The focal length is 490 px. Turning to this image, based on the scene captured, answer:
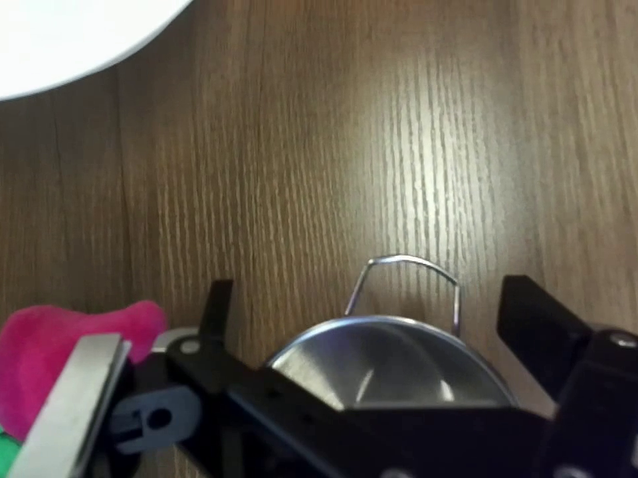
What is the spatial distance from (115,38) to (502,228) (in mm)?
176

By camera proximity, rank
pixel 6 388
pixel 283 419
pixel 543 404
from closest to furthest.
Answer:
pixel 283 419 → pixel 6 388 → pixel 543 404

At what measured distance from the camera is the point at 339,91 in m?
0.233

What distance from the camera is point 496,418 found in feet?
0.311

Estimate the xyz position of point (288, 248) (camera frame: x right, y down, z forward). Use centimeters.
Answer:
(-1.4, 0.4, 22.3)

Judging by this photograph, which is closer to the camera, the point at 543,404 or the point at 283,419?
the point at 283,419

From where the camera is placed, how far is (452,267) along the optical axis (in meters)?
0.224

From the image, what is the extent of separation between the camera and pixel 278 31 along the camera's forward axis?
0.236 meters

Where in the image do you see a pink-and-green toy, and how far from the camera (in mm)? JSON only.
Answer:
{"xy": [36, 364], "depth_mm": 175}

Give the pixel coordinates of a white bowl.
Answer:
[13,46]

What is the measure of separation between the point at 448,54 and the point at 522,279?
12.7 centimetres

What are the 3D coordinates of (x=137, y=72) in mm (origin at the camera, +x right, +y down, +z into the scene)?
(-89, -82, 233)

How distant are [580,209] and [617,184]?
0.81 inches

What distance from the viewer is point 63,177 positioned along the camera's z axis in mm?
226

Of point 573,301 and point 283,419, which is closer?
point 283,419

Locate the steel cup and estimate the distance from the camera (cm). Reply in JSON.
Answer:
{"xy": [391, 369], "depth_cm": 20.2}

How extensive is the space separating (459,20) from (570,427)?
0.682 ft

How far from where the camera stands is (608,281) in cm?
22.4

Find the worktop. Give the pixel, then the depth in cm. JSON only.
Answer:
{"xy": [291, 186], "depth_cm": 22.7}

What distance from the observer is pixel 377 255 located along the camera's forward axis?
0.734 ft

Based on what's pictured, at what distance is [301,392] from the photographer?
3.56 inches
